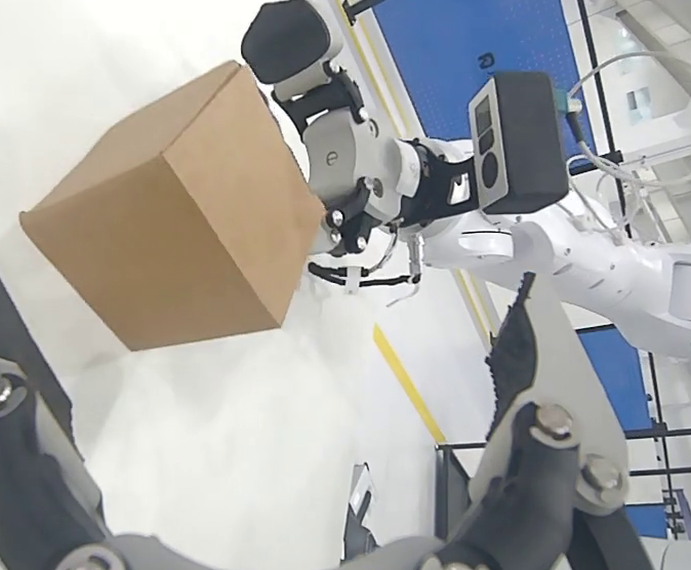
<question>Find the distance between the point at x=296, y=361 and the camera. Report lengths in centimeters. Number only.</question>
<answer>36.7</answer>
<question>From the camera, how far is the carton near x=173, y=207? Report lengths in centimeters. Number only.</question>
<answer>15.9</answer>
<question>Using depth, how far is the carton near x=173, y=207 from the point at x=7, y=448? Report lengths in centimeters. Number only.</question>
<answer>10.9</answer>
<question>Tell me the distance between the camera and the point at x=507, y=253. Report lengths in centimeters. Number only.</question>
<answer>40.9</answer>
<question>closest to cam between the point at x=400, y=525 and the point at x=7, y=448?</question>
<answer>point at x=7, y=448</answer>
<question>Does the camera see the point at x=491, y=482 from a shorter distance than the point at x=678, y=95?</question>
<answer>yes</answer>
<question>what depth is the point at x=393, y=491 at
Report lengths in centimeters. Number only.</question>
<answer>199.9</answer>
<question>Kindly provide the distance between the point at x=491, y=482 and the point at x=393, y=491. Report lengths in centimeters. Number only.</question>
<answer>207.6</answer>
